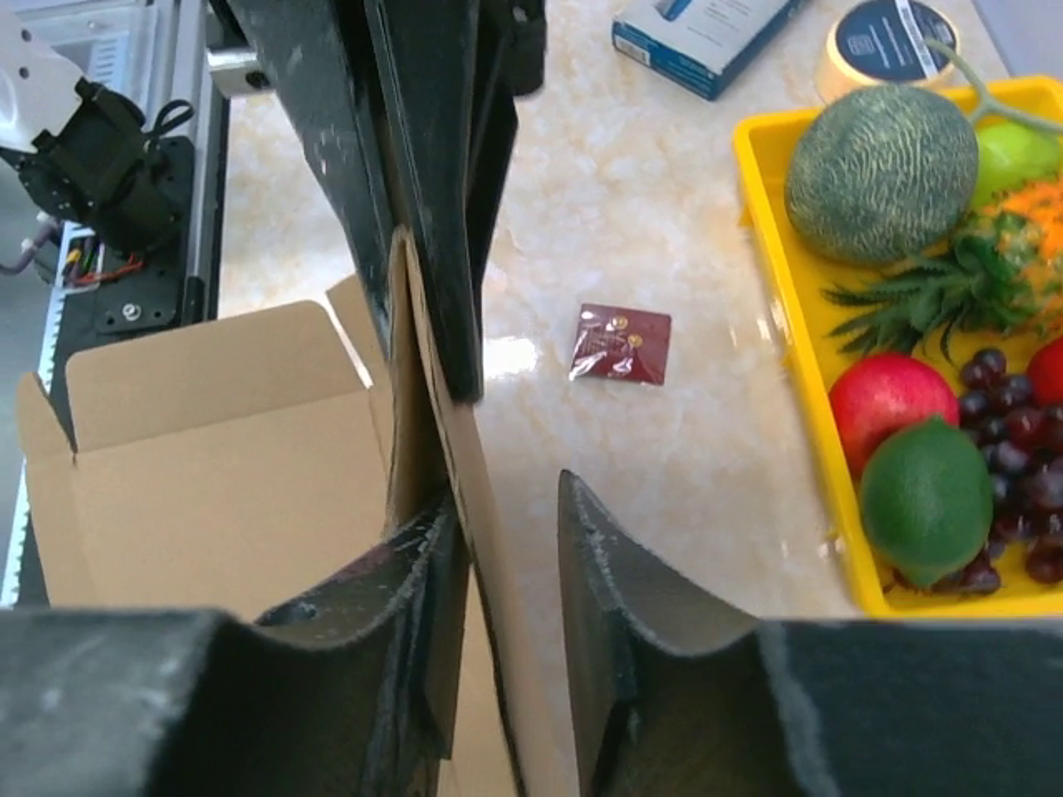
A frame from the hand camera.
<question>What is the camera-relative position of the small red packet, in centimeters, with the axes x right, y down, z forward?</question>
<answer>(7.0, -4.5, 49.6)</answer>
